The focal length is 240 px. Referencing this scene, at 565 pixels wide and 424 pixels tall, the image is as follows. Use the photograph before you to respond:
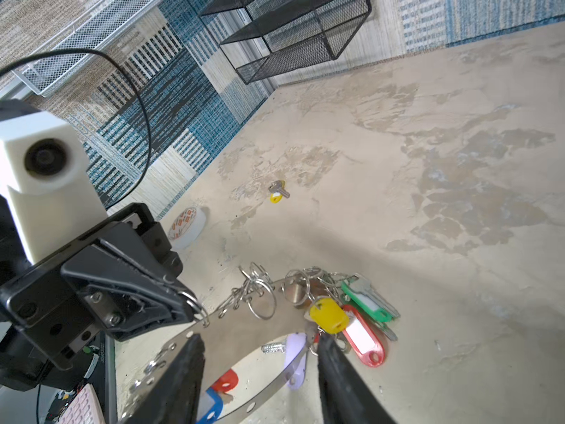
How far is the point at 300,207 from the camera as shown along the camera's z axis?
0.36m

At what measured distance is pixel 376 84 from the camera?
451 millimetres

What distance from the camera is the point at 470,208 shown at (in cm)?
23.8

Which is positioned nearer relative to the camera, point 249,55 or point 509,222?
point 509,222

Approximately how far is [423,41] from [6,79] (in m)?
0.82

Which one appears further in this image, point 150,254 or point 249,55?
point 249,55

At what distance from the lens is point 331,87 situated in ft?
1.79

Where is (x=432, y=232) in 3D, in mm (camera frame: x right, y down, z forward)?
(142, 18, 243)

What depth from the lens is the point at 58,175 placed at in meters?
0.12

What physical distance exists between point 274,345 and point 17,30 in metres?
0.75

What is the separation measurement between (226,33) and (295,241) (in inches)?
26.00

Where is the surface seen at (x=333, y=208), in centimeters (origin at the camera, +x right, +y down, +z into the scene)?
(6.6, -0.5, 32.6)

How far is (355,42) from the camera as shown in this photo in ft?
1.71

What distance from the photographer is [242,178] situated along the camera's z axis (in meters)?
0.52

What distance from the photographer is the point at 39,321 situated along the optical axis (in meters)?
0.12

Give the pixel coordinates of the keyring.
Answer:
(250, 287)

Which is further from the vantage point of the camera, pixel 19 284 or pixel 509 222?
pixel 509 222

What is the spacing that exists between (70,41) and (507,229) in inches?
30.56
